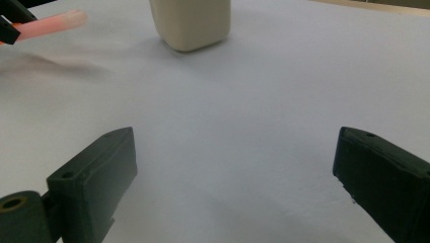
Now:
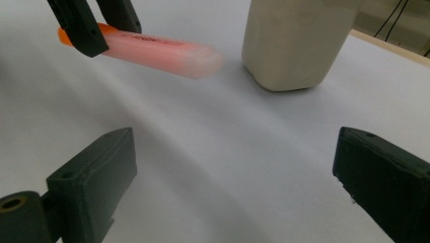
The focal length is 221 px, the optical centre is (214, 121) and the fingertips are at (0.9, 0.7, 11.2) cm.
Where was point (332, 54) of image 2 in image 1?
[225, 2]
